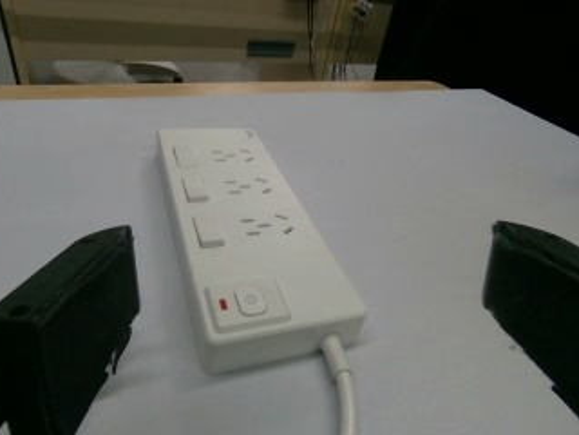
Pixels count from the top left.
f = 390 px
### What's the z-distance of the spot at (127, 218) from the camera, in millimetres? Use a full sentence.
From the lens, the spot at (127, 218) is about 267 millimetres away.

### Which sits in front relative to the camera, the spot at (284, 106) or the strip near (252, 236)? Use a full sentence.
Out of the spot at (284, 106) and the strip near (252, 236), closest to the camera is the strip near (252, 236).

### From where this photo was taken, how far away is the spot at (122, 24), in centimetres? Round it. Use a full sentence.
The z-distance from the camera to the spot at (122, 24) is 129 centimetres.

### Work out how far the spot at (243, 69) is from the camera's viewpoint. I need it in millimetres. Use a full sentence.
The distance from the camera to the spot at (243, 69) is 1918 millimetres.

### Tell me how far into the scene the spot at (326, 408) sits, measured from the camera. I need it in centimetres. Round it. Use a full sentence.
The spot at (326, 408) lies at roughly 19 centimetres from the camera.

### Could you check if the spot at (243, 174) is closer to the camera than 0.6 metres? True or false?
True

